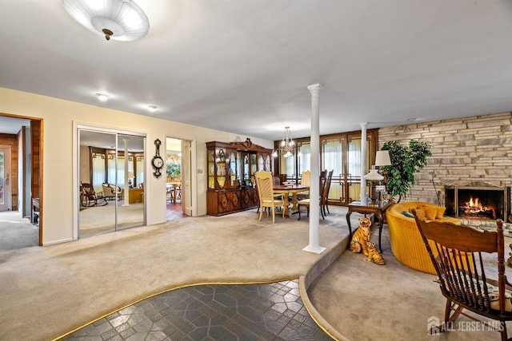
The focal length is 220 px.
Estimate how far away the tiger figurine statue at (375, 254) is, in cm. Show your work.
Endpoints: (370, 240), (381, 265)
Real size: about 39.4 cm
Apparent size = sqrt((381 - 370)^2 + (265 - 240)^2) = 27 px
Depth = focal length * real size / apparent size = 220 * 39.4 / 27 = 321.0 cm
